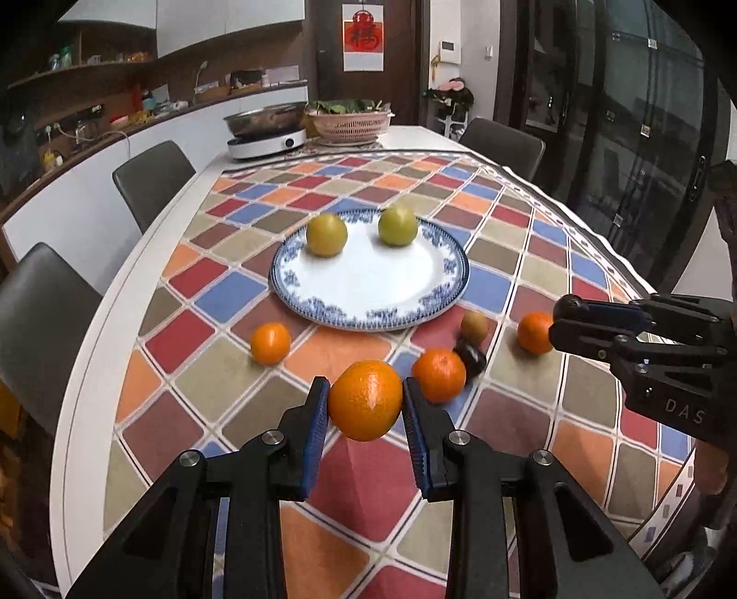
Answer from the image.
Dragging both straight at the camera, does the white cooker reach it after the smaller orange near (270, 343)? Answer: Yes
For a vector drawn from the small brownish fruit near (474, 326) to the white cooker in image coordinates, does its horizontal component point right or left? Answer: Left
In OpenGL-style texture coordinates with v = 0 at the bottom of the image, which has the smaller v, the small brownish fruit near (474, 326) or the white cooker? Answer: The small brownish fruit
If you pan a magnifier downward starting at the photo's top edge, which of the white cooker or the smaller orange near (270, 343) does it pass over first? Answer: The white cooker
